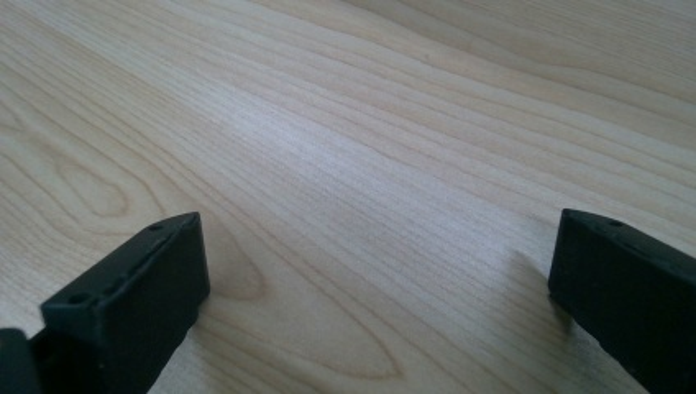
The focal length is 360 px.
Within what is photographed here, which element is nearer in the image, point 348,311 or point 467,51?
point 348,311

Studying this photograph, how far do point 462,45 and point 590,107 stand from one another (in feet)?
0.17

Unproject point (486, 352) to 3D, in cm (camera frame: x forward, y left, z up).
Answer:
(9.0, -3.5, -4.0)

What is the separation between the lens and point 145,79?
0.13 metres

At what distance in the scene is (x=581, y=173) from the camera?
4.51 inches

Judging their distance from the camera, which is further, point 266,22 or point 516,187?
point 266,22

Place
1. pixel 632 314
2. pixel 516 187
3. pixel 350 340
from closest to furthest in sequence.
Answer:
pixel 632 314 < pixel 350 340 < pixel 516 187

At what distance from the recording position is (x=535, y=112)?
0.412 ft

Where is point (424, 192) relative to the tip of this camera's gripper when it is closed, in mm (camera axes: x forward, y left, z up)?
(-2, -15, 8)

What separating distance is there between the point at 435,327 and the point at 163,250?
6.8cm

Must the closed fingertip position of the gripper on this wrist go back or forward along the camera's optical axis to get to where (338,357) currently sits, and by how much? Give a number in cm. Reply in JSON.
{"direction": "back", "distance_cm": 2.3}

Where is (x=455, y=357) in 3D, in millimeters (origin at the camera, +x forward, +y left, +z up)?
(90, -27, -40)

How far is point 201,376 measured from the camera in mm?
87

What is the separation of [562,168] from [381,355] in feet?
0.27

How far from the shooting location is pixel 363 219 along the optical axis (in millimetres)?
107

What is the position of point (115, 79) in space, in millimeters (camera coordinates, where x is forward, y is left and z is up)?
(131, 86, 43)

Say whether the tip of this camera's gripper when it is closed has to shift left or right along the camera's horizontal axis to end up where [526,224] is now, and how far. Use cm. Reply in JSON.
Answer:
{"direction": "right", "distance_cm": 4.5}

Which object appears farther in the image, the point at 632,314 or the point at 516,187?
the point at 516,187

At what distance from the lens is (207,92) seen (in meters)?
0.13

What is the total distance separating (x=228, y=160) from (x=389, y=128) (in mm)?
54

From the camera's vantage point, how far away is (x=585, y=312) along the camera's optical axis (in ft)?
0.25

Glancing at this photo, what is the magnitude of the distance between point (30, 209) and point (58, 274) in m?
0.03

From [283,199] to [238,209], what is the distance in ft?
0.04

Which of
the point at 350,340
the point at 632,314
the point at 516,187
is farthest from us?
the point at 516,187

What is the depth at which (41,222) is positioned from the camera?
4.14 inches

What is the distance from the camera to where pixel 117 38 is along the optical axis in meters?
0.14

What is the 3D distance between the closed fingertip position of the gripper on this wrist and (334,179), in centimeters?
1.8
